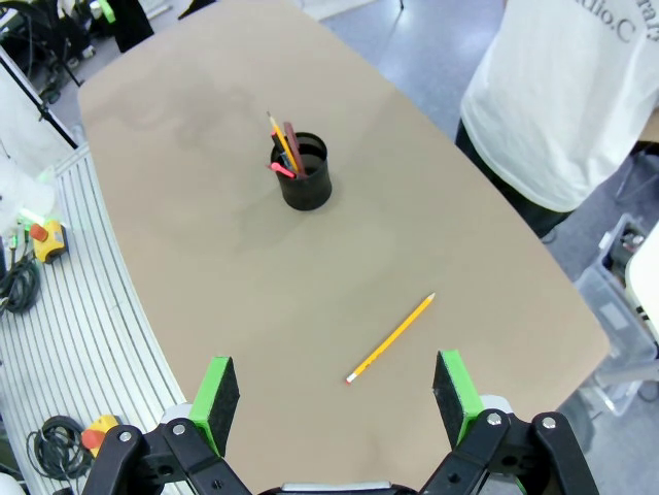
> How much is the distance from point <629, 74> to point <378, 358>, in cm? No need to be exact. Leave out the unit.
55
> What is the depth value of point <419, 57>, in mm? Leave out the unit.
1970
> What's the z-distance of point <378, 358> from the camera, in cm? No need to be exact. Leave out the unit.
51
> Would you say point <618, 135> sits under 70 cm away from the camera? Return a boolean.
true
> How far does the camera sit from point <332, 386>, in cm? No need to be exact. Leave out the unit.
50
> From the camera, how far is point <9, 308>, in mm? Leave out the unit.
699
